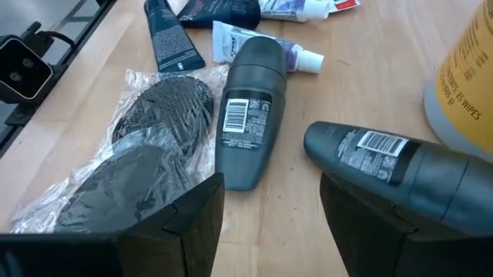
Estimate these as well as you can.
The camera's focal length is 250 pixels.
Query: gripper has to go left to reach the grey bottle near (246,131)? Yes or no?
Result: Yes
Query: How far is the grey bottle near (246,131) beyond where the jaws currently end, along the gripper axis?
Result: Around 5.7 cm forward.
